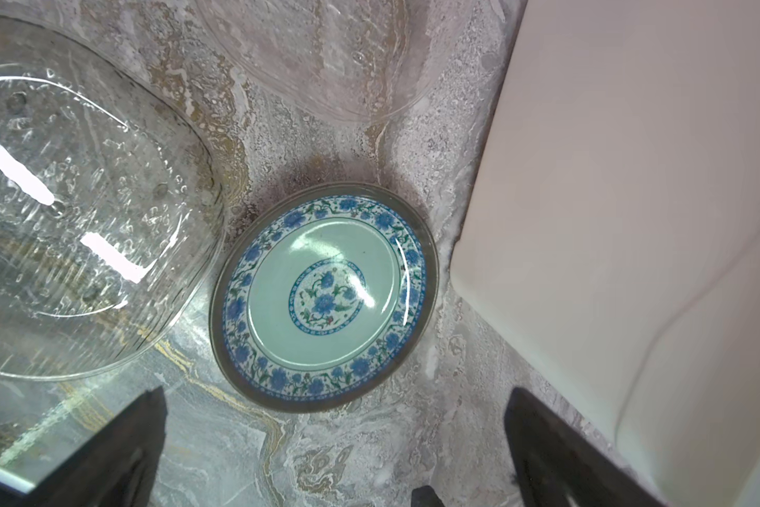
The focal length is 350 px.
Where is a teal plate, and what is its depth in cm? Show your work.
Location: (326, 283)
Edges: (235, 385), (411, 208)
Size in the image = sqrt((411 - 235)^2 + (385 - 208)^2) = 250 px
Actual size ≈ 15.1 cm
Distance from the camera = focal length * actual size / size in the image = 350 * 15.1 / 250 = 21.1 cm
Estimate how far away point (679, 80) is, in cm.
13.8
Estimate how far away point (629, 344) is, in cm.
14.3
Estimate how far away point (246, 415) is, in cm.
24.5
